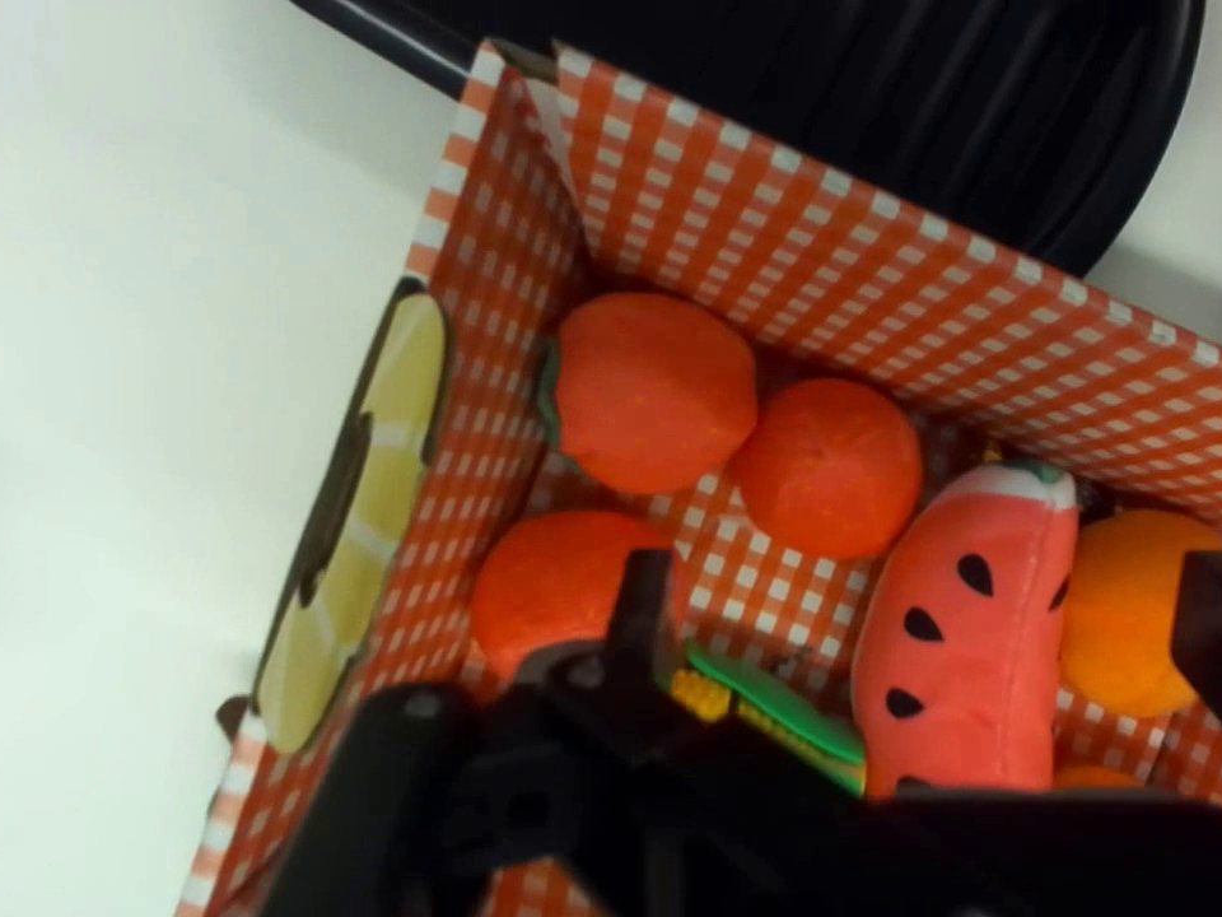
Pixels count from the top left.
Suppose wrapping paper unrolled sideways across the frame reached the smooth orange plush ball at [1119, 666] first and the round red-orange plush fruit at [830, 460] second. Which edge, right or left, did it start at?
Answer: Right
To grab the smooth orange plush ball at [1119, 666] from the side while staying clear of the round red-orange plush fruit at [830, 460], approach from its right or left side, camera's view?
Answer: Right
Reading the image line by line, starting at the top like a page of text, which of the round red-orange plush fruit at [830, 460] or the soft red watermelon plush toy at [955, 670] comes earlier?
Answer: The round red-orange plush fruit
